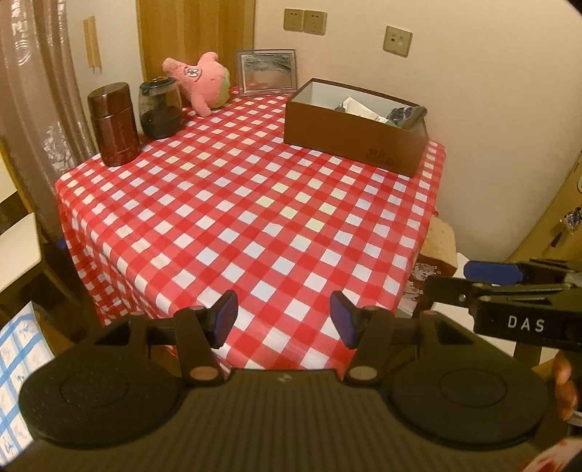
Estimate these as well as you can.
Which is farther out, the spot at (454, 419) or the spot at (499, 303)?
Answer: I'd go with the spot at (499, 303).
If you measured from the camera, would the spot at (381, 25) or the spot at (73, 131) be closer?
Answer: The spot at (381, 25) is in front.
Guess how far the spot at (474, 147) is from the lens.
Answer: It's 700 mm away.
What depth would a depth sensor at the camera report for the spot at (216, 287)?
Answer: About 377 mm.
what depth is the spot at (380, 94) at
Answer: 700 mm.
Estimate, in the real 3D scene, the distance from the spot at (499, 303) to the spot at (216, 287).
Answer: Estimated: 347 mm.
